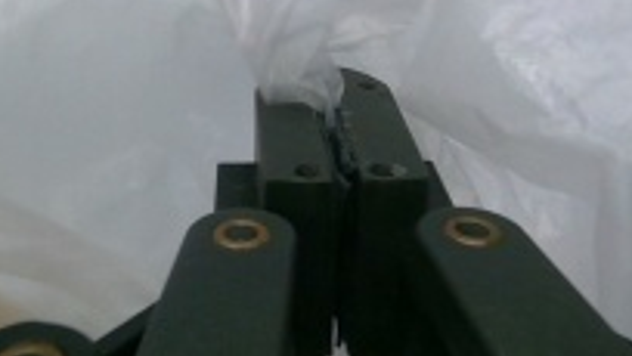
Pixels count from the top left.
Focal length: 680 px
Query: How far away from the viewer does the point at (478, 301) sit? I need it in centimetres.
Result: Close to 6.7cm.
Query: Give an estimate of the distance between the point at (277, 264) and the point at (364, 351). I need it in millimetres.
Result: I'd say 23mm.
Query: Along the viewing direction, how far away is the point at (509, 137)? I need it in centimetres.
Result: 15.2cm or so.
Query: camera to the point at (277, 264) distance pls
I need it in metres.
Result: 0.070m from the camera.
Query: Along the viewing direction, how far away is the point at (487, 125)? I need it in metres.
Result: 0.154m.
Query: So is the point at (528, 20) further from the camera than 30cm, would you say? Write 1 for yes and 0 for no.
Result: 0
